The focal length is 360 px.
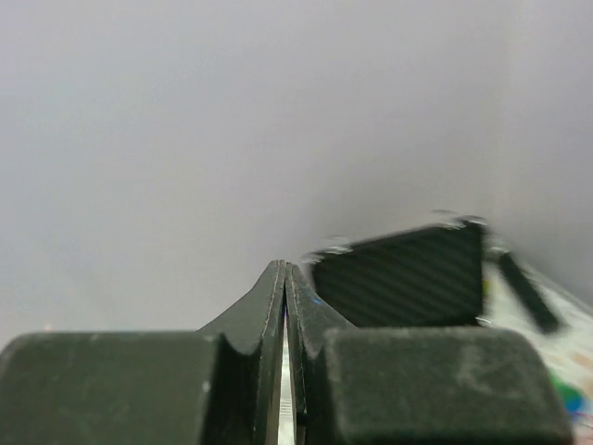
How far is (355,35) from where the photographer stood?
523 mm

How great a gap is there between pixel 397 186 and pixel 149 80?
47.4 cm

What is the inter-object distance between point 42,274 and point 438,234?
0.600m

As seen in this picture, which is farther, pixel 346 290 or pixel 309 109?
pixel 346 290

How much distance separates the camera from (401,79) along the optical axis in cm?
59.0

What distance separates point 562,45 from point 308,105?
0.405 m

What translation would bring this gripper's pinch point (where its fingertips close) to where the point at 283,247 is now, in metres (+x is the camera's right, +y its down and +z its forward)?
(-0.008, 0.021, 0.519)

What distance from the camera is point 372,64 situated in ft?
1.826

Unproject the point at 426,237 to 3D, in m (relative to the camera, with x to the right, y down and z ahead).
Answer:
(0.223, 0.019, 0.589)

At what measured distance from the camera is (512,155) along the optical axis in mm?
719

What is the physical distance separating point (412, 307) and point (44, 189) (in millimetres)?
603

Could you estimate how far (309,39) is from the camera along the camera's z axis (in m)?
0.501

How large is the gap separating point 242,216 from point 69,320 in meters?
0.314

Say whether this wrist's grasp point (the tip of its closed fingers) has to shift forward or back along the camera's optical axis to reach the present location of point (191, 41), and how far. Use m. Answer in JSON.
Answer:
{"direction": "forward", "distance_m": 0.296}

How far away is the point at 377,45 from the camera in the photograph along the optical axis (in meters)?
0.545

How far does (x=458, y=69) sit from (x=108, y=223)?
0.620 metres

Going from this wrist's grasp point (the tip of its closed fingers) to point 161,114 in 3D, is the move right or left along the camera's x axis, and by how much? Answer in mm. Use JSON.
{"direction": "left", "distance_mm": 166}

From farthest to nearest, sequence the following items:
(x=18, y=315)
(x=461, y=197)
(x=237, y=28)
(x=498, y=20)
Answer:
(x=461, y=197) → (x=498, y=20) → (x=18, y=315) → (x=237, y=28)

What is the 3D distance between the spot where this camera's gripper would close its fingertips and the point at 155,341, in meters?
0.117

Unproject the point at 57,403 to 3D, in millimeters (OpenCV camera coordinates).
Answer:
(-19, 15, 30)

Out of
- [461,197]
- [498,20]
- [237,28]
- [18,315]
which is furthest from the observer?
[461,197]

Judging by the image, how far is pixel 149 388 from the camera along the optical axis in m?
0.030

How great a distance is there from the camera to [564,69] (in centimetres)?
56.5

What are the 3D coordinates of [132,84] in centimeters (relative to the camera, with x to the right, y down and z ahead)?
(-19.2, -17.3, 44.3)

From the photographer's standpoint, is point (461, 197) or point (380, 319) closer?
point (380, 319)

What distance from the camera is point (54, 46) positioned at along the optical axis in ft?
1.295
